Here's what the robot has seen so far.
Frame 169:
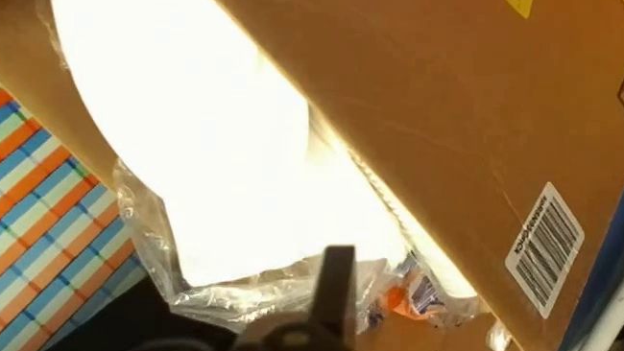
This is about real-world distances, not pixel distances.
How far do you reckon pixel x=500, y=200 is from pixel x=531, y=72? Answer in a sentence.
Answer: A string stretched from pixel x=500, y=200 to pixel x=531, y=72 would measure 0.100 metres.
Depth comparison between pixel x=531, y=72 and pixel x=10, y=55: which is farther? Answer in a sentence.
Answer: Comparing pixel x=10, y=55 and pixel x=531, y=72, the more distant object is pixel x=10, y=55.
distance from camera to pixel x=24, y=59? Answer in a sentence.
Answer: Seen from the camera, pixel x=24, y=59 lies at a depth of 0.553 metres.
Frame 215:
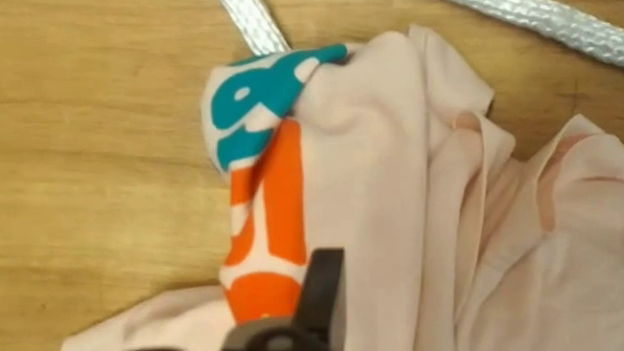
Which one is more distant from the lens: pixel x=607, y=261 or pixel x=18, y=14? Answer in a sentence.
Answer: Comparing pixel x=607, y=261 with pixel x=18, y=14, the object at greater depth is pixel x=18, y=14.
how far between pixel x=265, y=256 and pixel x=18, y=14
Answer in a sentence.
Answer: Pixel x=265, y=256 and pixel x=18, y=14 are 0.145 metres apart.
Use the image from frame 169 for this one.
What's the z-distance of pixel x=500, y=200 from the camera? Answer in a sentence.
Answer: The image puts pixel x=500, y=200 at a depth of 0.410 metres.
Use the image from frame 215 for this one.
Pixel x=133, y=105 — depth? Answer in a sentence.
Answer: Pixel x=133, y=105 appears at a camera distance of 0.285 metres.
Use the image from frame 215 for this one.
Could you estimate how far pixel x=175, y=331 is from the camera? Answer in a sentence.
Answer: The depth of pixel x=175, y=331 is 0.275 metres.
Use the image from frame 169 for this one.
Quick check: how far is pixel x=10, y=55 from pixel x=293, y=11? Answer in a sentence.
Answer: A string stretched from pixel x=10, y=55 to pixel x=293, y=11 would measure 0.286 metres.
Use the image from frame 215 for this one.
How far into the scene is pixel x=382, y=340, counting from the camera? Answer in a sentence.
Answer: The distance from the camera to pixel x=382, y=340 comes out to 0.211 metres.
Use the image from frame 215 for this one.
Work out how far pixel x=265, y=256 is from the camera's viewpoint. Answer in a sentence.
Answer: Measured from the camera, pixel x=265, y=256 is 0.217 metres away.
